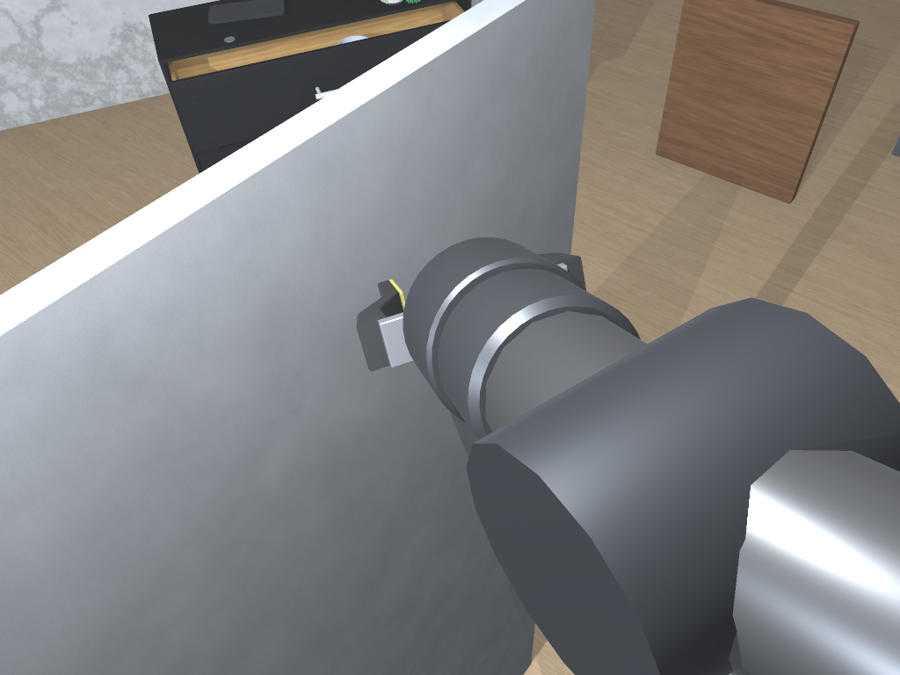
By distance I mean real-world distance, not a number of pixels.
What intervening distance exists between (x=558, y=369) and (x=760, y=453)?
67 mm

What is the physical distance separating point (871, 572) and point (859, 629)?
0.034 ft

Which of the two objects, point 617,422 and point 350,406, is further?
point 350,406

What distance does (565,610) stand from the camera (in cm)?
17.4

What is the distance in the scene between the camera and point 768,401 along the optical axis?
16.0 cm

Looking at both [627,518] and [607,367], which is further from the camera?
[607,367]

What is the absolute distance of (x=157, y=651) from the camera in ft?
1.401

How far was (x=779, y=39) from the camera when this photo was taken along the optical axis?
203.2cm

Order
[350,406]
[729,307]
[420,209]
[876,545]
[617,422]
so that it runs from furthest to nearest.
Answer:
[350,406], [420,209], [729,307], [617,422], [876,545]

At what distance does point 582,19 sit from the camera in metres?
0.481

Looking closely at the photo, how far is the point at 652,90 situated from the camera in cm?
280.1

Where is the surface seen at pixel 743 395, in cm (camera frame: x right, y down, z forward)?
(6.4, 1.3, 16.1)

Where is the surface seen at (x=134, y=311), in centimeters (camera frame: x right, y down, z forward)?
(-13.0, -1.1, 30.4)

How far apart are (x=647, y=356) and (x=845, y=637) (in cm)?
7.2

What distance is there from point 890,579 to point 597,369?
0.084 m

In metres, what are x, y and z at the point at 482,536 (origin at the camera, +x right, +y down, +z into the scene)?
(0.036, 0.220, 0.818)

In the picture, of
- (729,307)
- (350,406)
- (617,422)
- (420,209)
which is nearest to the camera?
(617,422)

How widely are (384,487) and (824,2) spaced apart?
3510 millimetres

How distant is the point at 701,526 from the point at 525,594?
0.223 ft

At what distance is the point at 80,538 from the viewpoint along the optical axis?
0.338 meters

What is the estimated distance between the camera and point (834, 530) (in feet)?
0.458

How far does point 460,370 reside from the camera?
0.824 ft
